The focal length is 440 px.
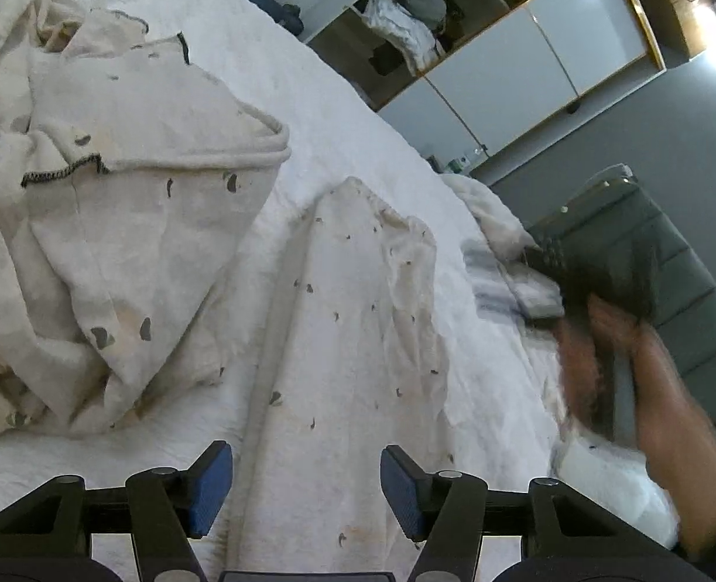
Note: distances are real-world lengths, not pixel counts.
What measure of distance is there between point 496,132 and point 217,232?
213.8 centimetres

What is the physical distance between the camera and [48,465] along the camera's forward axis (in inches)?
4.85

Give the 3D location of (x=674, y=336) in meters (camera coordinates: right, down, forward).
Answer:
(1.037, 0.105, 1.159)

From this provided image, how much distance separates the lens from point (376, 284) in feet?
1.16

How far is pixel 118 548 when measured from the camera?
4.73 inches

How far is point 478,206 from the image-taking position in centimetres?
137.4

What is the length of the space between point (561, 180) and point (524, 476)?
1814mm

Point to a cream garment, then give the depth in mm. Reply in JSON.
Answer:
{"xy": [88, 198], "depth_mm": 125}

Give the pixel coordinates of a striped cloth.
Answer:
(510, 280)

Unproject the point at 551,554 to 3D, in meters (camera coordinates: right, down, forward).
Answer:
(0.036, 0.045, 0.062)

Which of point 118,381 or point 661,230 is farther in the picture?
point 661,230

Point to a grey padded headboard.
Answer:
(703, 345)

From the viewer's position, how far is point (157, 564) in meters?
0.06

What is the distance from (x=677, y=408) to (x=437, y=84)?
1.89 metres

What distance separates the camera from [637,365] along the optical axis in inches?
10.94

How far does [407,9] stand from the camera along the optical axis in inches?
67.91

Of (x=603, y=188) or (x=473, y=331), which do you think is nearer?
(x=473, y=331)

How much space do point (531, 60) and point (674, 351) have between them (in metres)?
1.43

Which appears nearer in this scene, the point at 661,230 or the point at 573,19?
the point at 661,230

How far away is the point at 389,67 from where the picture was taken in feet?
6.02
